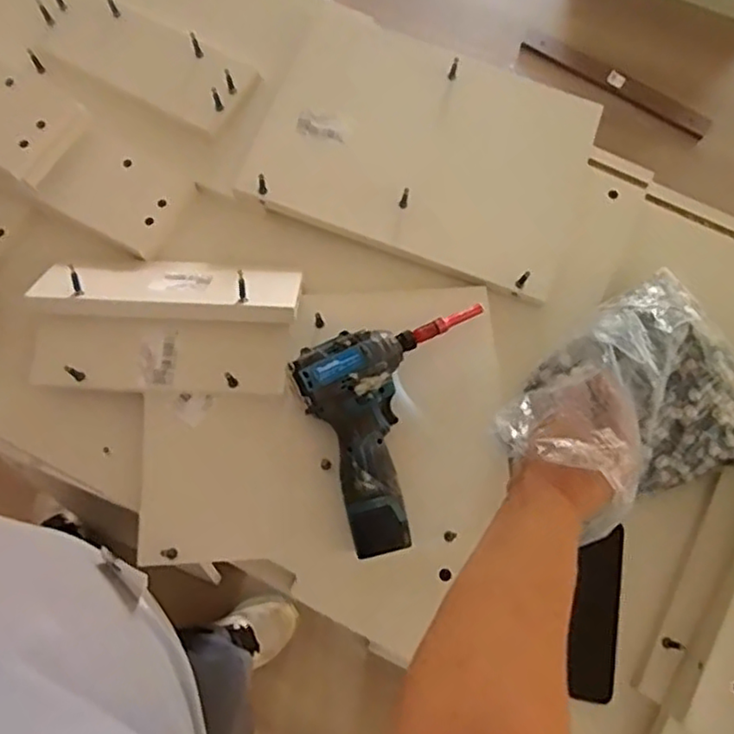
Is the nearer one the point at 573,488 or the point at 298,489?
the point at 573,488

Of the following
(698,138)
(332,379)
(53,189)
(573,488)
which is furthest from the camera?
(698,138)

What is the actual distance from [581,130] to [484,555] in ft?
1.70

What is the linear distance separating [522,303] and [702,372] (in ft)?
0.60

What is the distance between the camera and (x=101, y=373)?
2.121ft

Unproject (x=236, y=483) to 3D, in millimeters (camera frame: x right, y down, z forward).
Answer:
(-125, 112, 641)

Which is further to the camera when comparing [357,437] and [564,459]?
[357,437]

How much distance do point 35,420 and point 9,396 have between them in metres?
0.04

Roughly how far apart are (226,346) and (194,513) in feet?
0.54

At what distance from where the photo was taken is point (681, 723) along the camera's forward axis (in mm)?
574

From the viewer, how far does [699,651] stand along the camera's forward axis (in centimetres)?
59.0

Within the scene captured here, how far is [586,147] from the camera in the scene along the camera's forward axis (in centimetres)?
75.9

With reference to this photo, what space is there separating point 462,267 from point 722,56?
1705mm

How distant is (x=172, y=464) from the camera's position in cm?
64.9

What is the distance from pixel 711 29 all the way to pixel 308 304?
185.9 cm

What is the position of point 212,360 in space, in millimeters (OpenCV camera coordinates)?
(-152, -7, 655)

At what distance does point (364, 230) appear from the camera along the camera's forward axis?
712 mm

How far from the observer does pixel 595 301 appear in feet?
2.34

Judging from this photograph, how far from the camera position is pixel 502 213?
0.73m

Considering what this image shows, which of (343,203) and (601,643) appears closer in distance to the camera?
(601,643)

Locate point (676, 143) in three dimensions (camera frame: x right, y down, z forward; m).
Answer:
(0.823, -0.593, 1.751)

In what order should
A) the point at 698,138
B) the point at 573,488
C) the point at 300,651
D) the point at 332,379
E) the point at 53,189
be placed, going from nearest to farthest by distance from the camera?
the point at 573,488, the point at 332,379, the point at 53,189, the point at 300,651, the point at 698,138

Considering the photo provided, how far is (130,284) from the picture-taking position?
65.6cm
